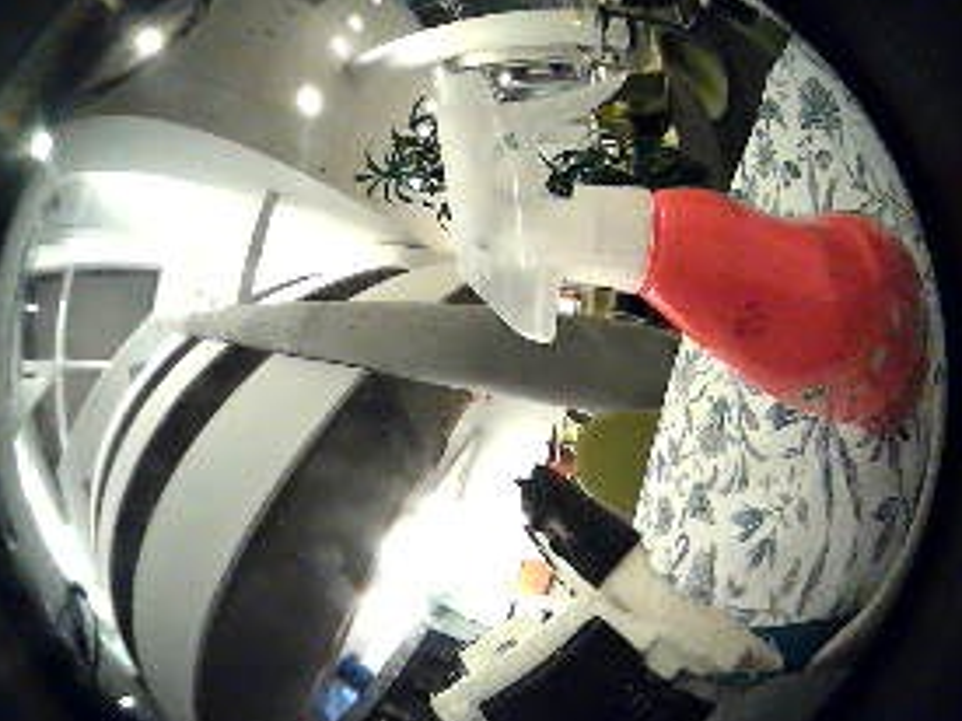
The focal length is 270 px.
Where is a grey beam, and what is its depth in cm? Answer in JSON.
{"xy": [397, 334], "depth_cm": 181.5}
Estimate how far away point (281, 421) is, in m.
1.768
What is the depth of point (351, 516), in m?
2.069
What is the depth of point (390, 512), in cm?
259.3
